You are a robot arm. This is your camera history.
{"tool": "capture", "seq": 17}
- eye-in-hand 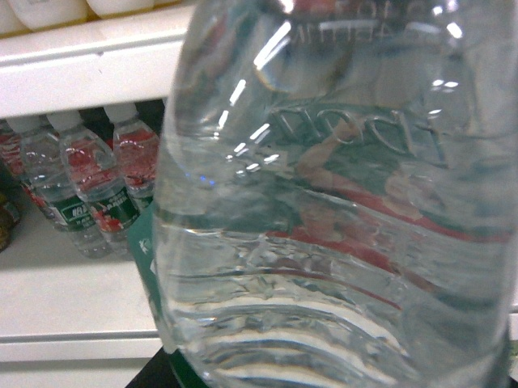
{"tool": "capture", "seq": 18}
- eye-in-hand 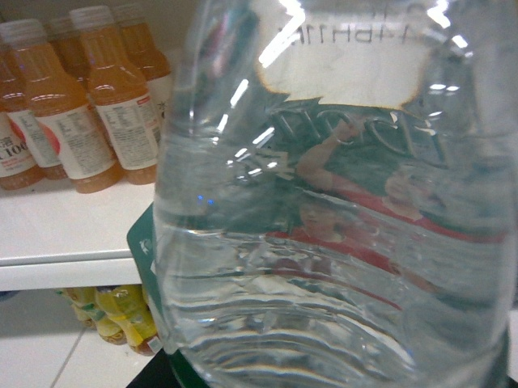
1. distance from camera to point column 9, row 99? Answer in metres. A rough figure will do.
0.42 meters
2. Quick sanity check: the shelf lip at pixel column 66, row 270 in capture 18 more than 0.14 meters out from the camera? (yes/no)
Yes
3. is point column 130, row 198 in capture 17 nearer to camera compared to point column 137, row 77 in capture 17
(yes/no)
No
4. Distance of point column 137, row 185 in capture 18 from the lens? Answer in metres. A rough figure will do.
0.42 meters
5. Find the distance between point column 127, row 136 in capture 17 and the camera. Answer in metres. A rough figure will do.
0.37 meters
